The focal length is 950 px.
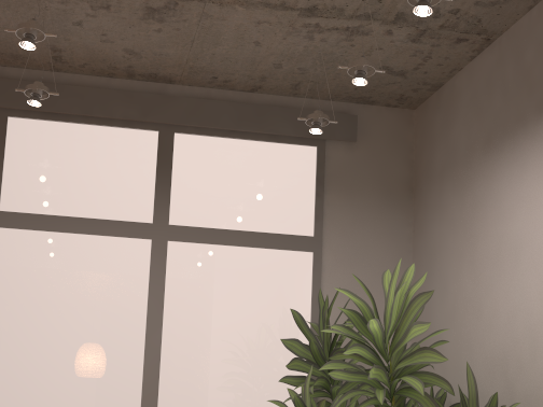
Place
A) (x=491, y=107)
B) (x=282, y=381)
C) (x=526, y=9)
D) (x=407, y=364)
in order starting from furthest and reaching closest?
(x=282, y=381)
(x=491, y=107)
(x=526, y=9)
(x=407, y=364)

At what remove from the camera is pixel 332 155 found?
20.2 ft

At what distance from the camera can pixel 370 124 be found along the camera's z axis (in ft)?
20.5

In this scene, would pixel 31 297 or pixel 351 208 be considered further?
pixel 351 208

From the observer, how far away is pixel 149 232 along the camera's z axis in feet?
19.0

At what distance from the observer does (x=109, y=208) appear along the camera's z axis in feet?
19.0

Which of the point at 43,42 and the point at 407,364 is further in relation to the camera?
the point at 43,42

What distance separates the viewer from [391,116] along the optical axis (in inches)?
248

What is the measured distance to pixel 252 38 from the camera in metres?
5.27

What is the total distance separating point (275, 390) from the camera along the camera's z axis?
18.9ft

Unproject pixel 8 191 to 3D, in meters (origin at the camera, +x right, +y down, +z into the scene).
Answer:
(-1.58, -0.07, 5.67)

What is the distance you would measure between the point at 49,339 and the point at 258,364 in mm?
1266

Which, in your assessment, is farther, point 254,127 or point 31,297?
point 254,127

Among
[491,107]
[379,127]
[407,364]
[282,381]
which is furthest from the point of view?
[379,127]

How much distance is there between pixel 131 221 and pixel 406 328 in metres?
2.13

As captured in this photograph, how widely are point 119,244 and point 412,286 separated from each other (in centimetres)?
209

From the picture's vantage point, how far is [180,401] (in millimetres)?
5624

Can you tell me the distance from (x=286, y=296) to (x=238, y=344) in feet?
1.38

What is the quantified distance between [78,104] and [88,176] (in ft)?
1.45

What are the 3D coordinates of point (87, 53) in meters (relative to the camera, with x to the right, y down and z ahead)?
(-1.07, -0.88, 5.57)

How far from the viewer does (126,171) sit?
19.2ft

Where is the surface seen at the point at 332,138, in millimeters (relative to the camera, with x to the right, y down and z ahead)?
(387, -413, 6130)

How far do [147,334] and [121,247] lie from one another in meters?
0.55
